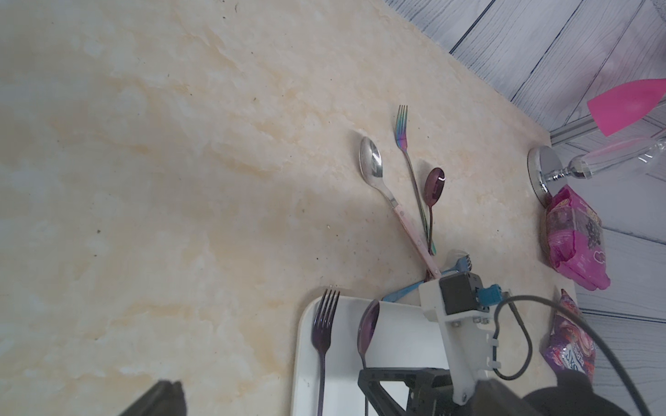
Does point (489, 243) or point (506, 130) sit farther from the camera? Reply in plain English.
Point (506, 130) sits farther back.
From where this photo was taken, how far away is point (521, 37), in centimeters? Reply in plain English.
Point (521, 37) sits about 64.6 cm away.
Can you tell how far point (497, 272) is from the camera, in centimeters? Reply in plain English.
I'd estimate 55.6 cm.
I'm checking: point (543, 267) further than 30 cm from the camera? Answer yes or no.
Yes
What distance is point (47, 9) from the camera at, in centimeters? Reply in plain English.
Close to 23.7 cm.
